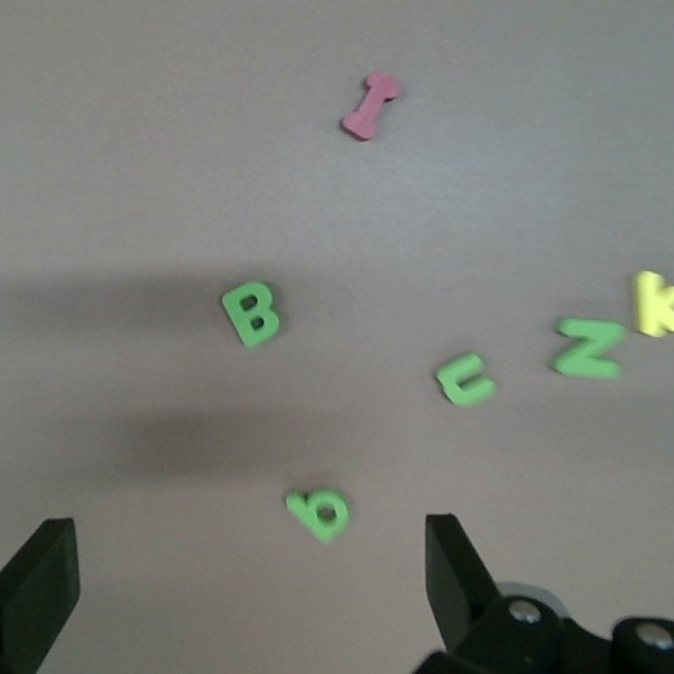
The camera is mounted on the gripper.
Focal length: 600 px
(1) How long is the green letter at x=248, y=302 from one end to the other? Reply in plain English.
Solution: At its longest, the green letter at x=248, y=302 measures roughly 1.3 in.
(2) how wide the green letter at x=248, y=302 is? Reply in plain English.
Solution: The real width of the green letter at x=248, y=302 is roughly 0.9 in.
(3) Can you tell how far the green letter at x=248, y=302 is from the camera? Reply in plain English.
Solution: The z-distance from the camera to the green letter at x=248, y=302 is 12.4 in.
